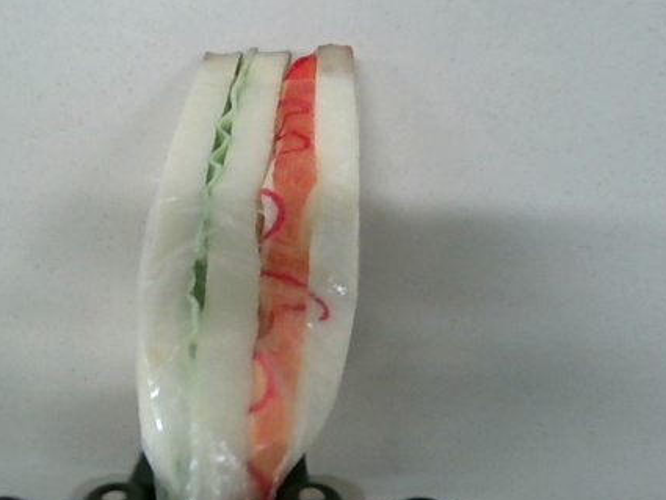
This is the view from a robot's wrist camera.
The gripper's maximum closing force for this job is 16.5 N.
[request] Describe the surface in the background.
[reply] A plain, pale grey surface
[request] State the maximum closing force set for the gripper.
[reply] The maximum closing force is 16.5 N.
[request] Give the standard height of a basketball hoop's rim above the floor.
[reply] 10 feet (about 3.05 m)
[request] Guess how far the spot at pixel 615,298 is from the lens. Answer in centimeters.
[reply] 22.2
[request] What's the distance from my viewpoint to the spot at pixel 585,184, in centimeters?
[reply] 21.1
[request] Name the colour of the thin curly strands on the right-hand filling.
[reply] Pinkish red
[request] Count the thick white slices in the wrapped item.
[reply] There are three thick white slices.
